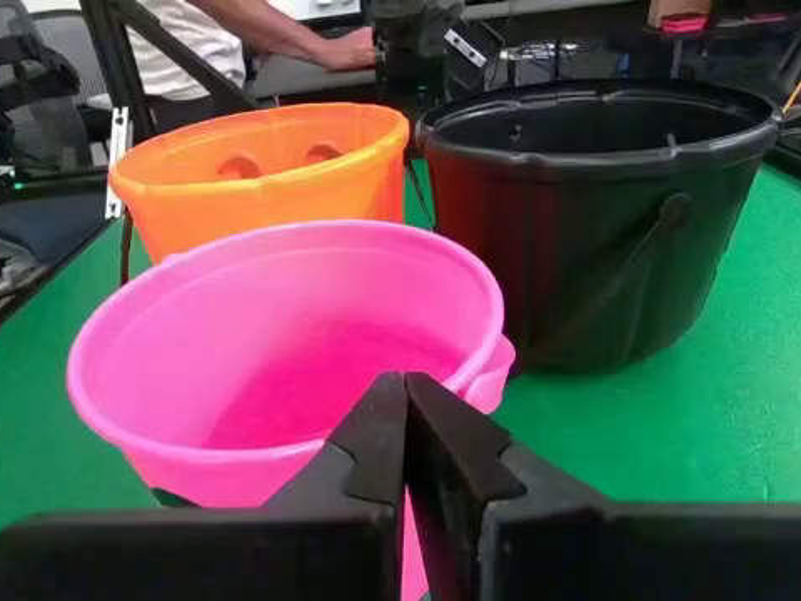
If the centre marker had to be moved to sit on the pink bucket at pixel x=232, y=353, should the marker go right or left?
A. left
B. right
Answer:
A.
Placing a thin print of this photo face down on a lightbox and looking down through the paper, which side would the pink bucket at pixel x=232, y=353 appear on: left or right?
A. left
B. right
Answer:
B.
